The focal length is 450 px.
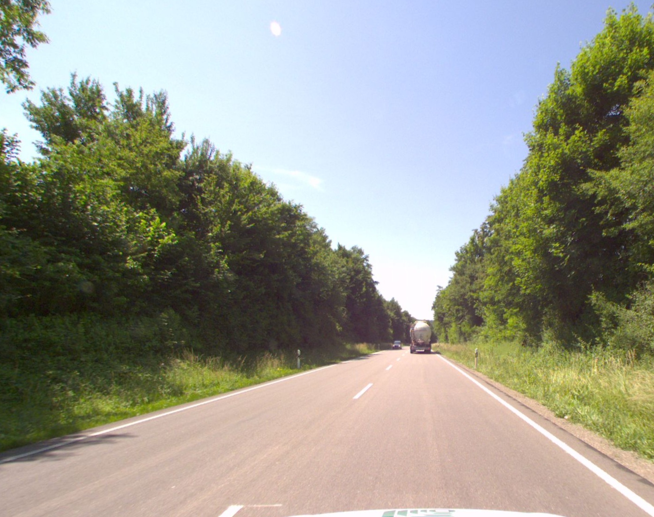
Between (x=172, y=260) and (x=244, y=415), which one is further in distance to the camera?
(x=172, y=260)

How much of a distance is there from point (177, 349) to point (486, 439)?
17.5 meters

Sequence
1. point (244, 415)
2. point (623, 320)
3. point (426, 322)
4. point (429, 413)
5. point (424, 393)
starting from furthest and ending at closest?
point (426, 322)
point (623, 320)
point (424, 393)
point (244, 415)
point (429, 413)

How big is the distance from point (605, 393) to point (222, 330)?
2152 centimetres

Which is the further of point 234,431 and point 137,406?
point 137,406

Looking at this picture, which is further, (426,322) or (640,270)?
(426,322)

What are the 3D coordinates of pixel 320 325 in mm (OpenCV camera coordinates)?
(-438, 7325, 50056)

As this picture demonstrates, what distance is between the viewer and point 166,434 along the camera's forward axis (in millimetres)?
7949

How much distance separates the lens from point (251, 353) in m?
29.0

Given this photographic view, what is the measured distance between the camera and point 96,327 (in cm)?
1773

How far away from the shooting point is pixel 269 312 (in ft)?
110

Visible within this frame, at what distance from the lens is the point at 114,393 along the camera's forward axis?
13.7 metres

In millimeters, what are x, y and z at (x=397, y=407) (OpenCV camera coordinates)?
(1586, 3300, 9736)

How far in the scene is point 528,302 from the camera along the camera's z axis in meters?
27.8

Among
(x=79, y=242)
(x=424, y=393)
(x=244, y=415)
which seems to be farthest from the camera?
(x=79, y=242)

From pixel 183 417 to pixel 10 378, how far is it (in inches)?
195

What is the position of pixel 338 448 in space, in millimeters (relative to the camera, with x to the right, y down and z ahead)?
(155, 2653, 6173)

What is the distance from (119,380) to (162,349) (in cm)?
485

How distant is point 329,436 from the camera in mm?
7048

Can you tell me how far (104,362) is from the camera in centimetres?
1568

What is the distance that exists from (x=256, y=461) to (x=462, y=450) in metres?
2.73

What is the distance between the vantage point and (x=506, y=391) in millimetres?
12190

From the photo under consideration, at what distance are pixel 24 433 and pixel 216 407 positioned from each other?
353 centimetres
